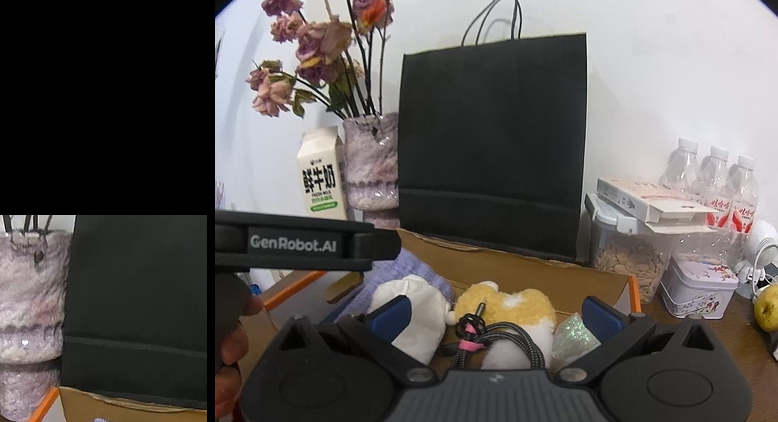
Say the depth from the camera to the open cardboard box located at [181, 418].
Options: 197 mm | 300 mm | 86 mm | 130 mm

300 mm

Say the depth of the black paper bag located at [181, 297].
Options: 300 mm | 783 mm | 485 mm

300 mm

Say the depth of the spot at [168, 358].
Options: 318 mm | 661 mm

318 mm

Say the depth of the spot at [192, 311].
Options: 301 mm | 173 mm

301 mm

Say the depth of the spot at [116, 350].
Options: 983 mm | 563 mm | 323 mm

323 mm

